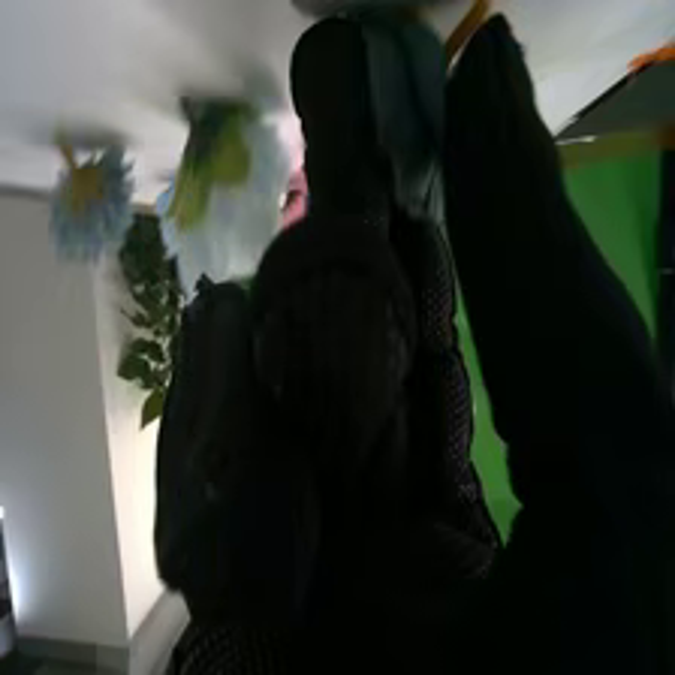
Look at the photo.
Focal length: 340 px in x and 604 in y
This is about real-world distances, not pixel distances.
Input: From the spot at pixel (128, 465), how far is the spot at pixel (34, 450)? Round it. Use a full sentence.
Output: distance from the spot at pixel (128, 465) to the spot at pixel (34, 450) is roughly 0.6 m
Input: How far is the spot at pixel (16, 311) from where the picture was taken? Round it. Use a full sentence.
Output: The z-distance from the camera to the spot at pixel (16, 311) is 2.3 m.
Input: What's the spatial distance between the spot at pixel (1, 233) and the spot at pixel (16, 311)? Round it. Use a full sentence.
Output: The 3D distance between the spot at pixel (1, 233) and the spot at pixel (16, 311) comes to 0.3 m.
Input: How far does the camera sit from the spot at pixel (128, 465)? Round it. Use a full sentence.
Output: Looking through the camera, the spot at pixel (128, 465) is about 2.5 m away.
Input: What's the depth to the spot at pixel (34, 450)? Round it. Use a full sentence.
Output: The camera is separated from the spot at pixel (34, 450) by 2.4 m.
Input: Camera-to-spot at pixel (1, 233) range? Round it. Use a full sentence.
Output: The spot at pixel (1, 233) is at a depth of 2.3 m.
